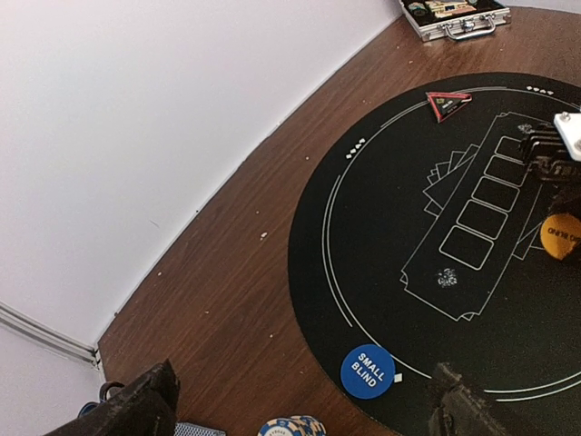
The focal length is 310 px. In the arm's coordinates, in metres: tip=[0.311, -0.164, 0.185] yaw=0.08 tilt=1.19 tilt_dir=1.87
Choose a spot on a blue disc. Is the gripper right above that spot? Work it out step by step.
Blue disc: at (368, 368)
Spot straight below the gripper: (400, 414)
Error right in the image ≈ -0.024 m
Error up in the image ≈ 0.044 m
Image right, in the arm's axes = (cos(yaw), sin(yaw)) = (cos(0.08), sin(0.08)) = (0.997, 0.080)
Image up, in the arm's axes = (-sin(yaw), cos(yaw)) = (-0.080, 0.997)
Move = error right · image right + error up · image up = -0.024 · (0.997, 0.080) + 0.044 · (-0.080, 0.997) = (-0.027, 0.042) m
Target = tip + move = (0.311, -0.164) + (-0.027, 0.042) = (0.284, -0.122) m
Distance to move = √((-0.027)² + 0.042²) = 0.050 m
Lined up (within 0.02 m)? 0.050 ≥ 0.02, so no
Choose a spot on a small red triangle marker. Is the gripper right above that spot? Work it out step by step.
Small red triangle marker: at (447, 104)
Spot straight below the gripper: (400, 414)
Error right in the image ≈ 0.146 m
Error up in the image ≈ 0.350 m
Image right, in the arm's axes = (cos(yaw), sin(yaw)) = (cos(0.08), sin(0.08)) = (0.997, 0.080)
Image up, in the arm's axes = (-sin(yaw), cos(yaw)) = (-0.080, 0.997)
Move = error right · image right + error up · image up = 0.146 · (0.997, 0.080) + 0.350 · (-0.080, 0.997) = (0.118, 0.361) m
Target = tip + move = (0.311, -0.164) + (0.118, 0.361) = (0.429, 0.197) m
Distance to move = √(0.118² + 0.361²) = 0.380 m
Lined up (within 0.02 m)? 0.380 ≥ 0.02, so no
